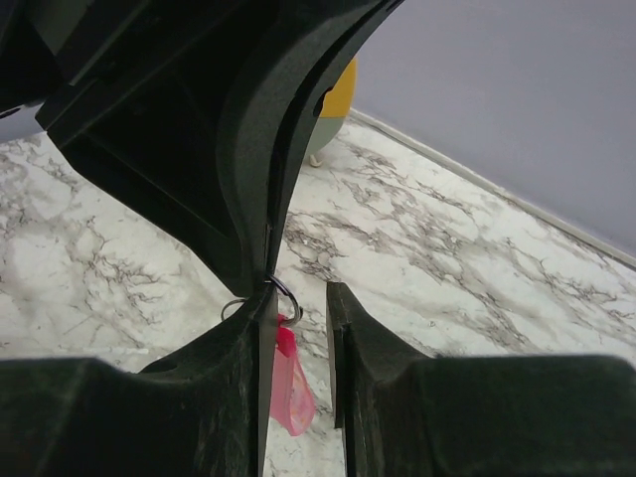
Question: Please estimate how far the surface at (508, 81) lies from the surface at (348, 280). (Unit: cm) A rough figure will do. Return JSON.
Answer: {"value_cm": 39}

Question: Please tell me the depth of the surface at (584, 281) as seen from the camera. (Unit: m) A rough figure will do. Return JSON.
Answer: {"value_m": 0.51}

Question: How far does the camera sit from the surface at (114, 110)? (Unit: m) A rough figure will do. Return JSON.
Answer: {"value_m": 0.09}

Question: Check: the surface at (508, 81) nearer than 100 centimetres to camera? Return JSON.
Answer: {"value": true}

